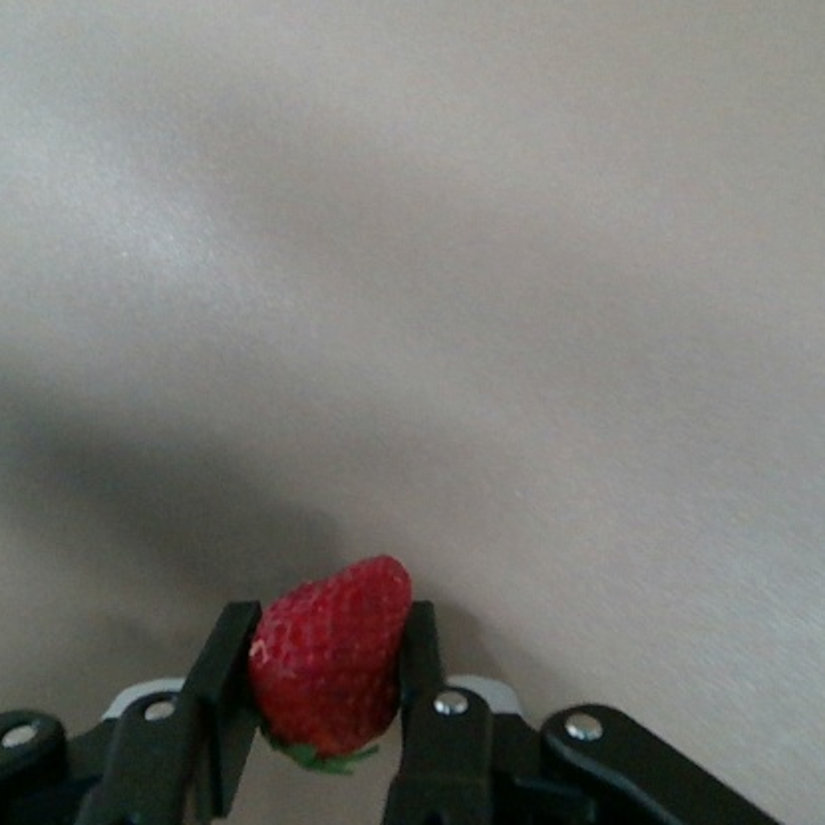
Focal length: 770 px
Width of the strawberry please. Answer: 0.026 m.
